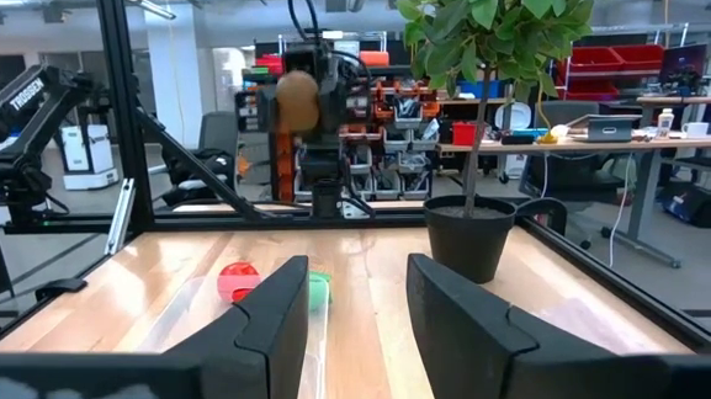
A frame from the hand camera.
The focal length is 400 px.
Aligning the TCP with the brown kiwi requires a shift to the left.
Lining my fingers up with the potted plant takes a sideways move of 16.5 cm right.
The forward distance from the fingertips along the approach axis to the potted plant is 31.9 cm.
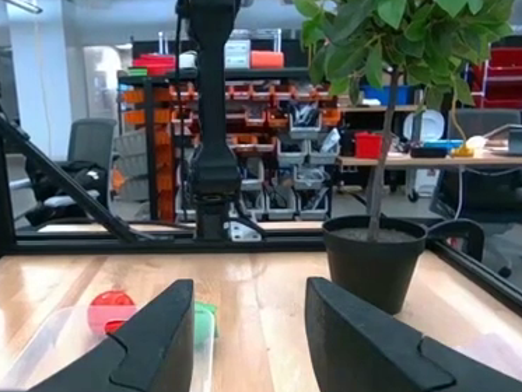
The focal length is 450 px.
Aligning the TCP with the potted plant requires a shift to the right.
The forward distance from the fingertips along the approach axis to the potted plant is 32.4 cm.
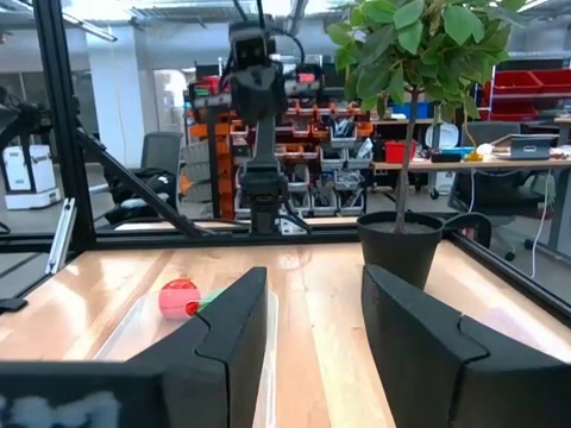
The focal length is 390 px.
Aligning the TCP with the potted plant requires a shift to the right.
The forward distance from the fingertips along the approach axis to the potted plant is 32.9 cm.
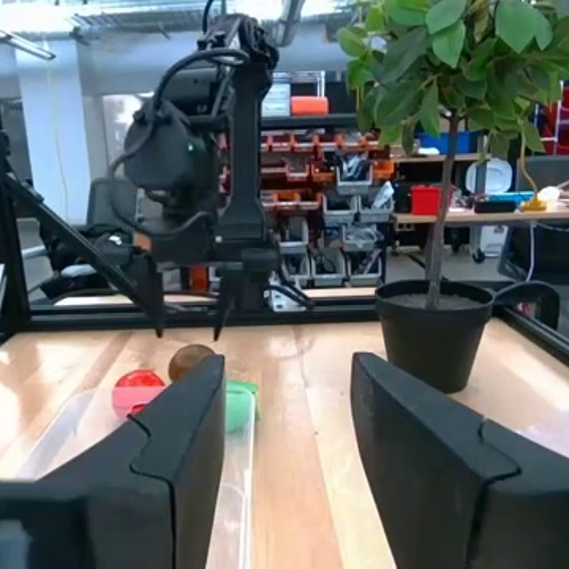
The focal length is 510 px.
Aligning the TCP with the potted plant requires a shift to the right.
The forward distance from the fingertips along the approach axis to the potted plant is 32.3 cm.
